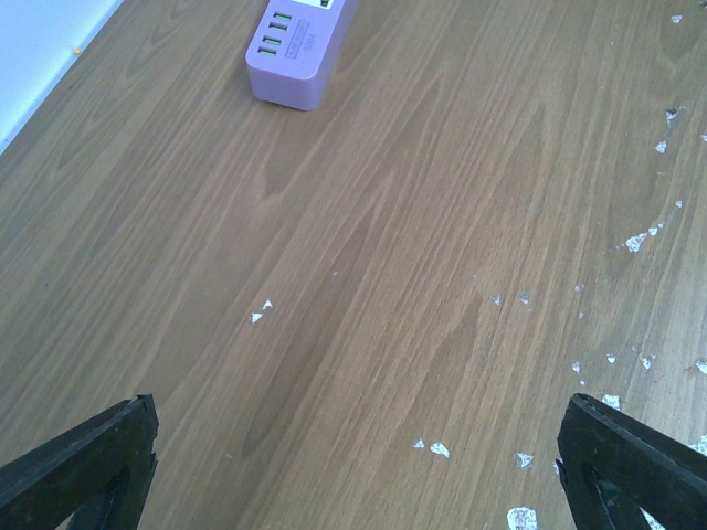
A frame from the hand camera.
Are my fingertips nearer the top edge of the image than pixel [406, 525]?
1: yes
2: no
1

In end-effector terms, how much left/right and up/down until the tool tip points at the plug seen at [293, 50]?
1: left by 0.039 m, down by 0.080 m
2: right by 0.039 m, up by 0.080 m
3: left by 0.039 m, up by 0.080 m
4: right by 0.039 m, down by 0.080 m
3

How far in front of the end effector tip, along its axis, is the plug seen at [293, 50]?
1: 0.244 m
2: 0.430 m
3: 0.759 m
1

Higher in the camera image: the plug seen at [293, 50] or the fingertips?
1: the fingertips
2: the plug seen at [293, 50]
2

